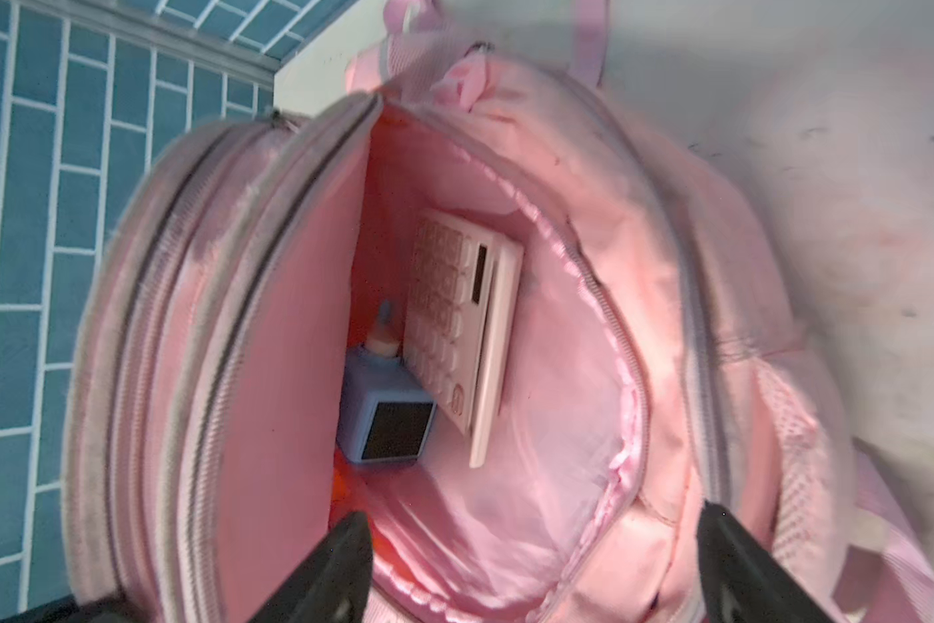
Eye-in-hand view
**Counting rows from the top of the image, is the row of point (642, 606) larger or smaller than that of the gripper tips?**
Larger.

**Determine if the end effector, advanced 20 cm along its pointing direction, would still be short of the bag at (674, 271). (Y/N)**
N.

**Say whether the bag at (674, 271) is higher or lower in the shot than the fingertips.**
Higher.

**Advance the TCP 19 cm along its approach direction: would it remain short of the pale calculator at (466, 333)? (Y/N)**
N.

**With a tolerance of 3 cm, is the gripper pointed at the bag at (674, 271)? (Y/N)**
N.

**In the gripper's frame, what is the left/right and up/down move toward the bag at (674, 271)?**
Right: 4.7 cm, up: 2.5 cm.

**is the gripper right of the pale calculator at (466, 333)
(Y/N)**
Y.

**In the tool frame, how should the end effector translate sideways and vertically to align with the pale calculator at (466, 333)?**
Left: 2.5 cm, down: 2.2 cm.

